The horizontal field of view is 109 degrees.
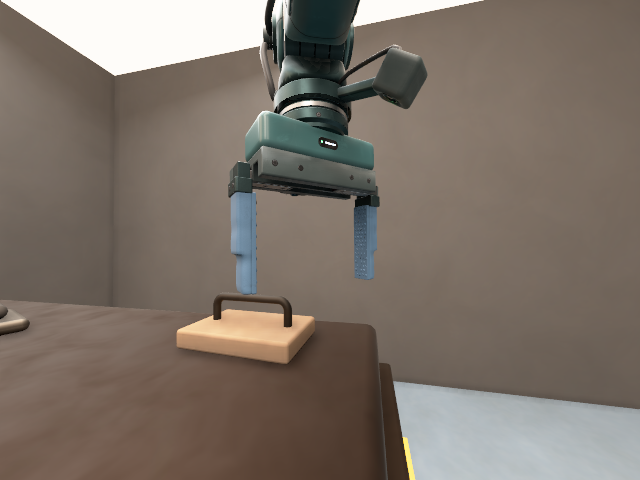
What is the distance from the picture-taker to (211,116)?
182.2cm

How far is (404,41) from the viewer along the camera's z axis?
152.0 centimetres

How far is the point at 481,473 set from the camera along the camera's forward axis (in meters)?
0.90

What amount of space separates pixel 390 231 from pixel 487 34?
1.34m

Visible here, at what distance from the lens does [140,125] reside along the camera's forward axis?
6.459ft

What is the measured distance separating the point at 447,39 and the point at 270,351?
6.717 feet

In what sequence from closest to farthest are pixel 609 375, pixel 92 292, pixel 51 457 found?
1. pixel 51 457
2. pixel 609 375
3. pixel 92 292

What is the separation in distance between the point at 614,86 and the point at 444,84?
87.5cm

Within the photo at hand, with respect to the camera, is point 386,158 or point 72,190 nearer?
point 386,158

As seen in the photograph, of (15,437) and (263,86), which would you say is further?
(263,86)

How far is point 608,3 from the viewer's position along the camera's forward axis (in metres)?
1.29

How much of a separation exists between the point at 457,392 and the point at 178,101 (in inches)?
114.33

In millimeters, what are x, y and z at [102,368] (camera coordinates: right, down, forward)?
(-210, 124, 222)

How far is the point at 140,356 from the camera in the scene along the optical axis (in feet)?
0.81

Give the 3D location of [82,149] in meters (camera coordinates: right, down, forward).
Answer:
(-1.859, -0.709, 1.802)

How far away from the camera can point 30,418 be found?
6.24 inches

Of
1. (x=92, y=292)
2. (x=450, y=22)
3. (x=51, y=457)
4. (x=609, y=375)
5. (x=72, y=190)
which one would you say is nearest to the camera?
(x=51, y=457)

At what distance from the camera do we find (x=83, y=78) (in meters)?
1.81

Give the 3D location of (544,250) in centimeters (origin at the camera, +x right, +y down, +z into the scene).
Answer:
(130.4, 6.1, 133.7)

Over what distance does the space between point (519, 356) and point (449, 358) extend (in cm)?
38.0

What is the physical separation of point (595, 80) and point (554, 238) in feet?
3.00

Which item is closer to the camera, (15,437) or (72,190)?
(15,437)

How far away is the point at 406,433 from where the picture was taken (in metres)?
1.09
